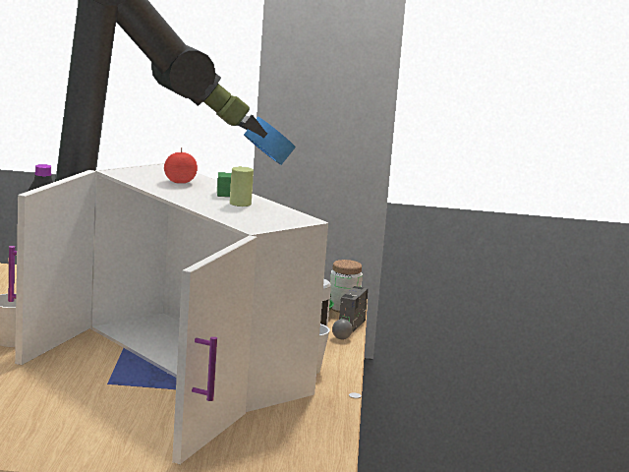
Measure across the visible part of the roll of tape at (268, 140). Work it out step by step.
True size ≈ 5.3 cm
Edge pixels: (261, 150), (277, 130)
Size in pixels = √((277 − 261)² + (150 − 130)²) = 26 px
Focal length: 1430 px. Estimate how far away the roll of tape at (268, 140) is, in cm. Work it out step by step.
Distance from the camera = focal length × true size ÷ size in pixels = 1430 × 5.3 ÷ 26 = 291.5 cm
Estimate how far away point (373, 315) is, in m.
5.034
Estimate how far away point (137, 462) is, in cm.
218.0
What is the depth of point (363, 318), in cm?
286.9
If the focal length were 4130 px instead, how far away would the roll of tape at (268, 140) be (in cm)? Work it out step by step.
Distance from the camera = focal length × true size ÷ size in pixels = 4130 × 5.3 ÷ 26 = 841.9 cm
